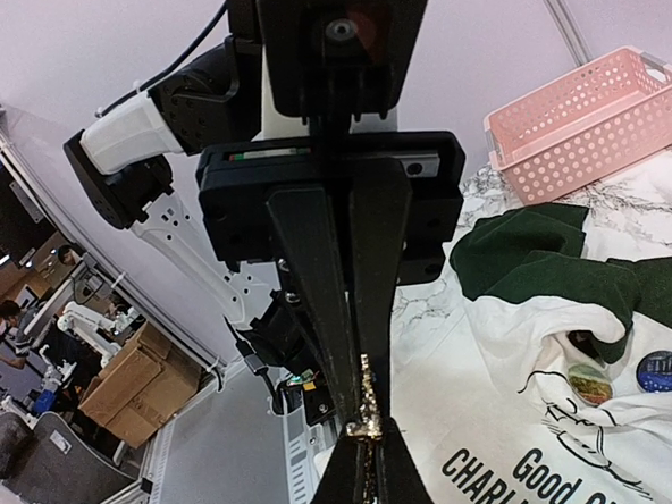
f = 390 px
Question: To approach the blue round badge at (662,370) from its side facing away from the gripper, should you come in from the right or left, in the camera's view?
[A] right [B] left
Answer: [A] right

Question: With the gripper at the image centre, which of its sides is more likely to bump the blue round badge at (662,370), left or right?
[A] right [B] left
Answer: [A] right

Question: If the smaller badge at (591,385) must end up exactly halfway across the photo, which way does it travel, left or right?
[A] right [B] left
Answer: [B] left

